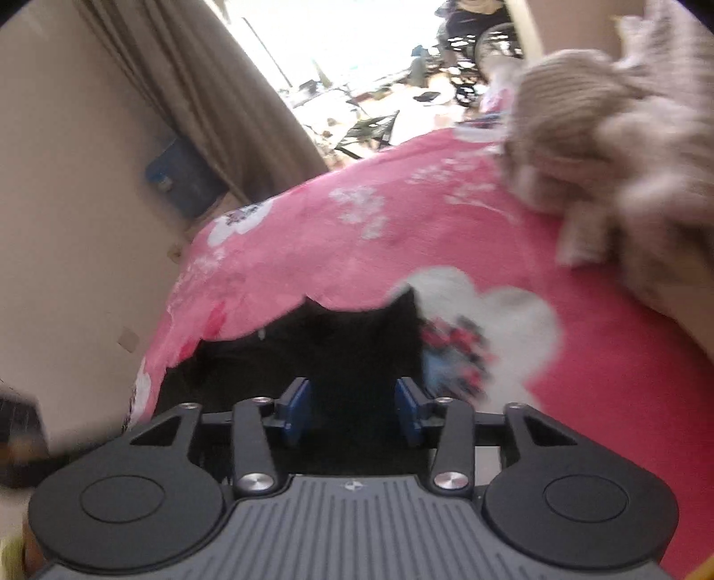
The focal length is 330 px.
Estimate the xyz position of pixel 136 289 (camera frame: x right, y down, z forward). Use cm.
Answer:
(-98.1, -7.0, 127.3)

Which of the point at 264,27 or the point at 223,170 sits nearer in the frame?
the point at 223,170

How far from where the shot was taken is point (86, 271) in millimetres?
1051

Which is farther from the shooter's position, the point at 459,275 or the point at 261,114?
the point at 261,114

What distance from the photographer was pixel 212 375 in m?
0.436

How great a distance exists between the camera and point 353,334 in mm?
345

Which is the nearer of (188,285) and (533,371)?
(533,371)

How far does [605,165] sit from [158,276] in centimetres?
165.6

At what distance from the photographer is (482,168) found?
42.5 centimetres

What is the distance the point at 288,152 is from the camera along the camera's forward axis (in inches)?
58.62

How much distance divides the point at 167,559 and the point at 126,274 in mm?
1570

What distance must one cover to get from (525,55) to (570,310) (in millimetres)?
1704

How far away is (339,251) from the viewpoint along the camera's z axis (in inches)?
18.73

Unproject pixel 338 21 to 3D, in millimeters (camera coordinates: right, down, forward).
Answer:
(-122, -2248, 1926)

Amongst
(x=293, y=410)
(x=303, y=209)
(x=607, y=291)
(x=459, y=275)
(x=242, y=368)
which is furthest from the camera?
(x=303, y=209)

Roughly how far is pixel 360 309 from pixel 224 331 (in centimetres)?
24.9

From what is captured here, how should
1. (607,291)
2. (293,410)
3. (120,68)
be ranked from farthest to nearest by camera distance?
(120,68)
(607,291)
(293,410)

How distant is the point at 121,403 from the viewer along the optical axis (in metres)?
1.088

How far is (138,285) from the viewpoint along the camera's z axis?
129.0cm

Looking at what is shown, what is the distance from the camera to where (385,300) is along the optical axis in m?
0.377

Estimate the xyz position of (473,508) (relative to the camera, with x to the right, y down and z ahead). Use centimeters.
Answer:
(2.1, 3.6, 4.9)

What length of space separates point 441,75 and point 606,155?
6.936ft

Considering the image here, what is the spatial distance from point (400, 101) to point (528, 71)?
2.041m
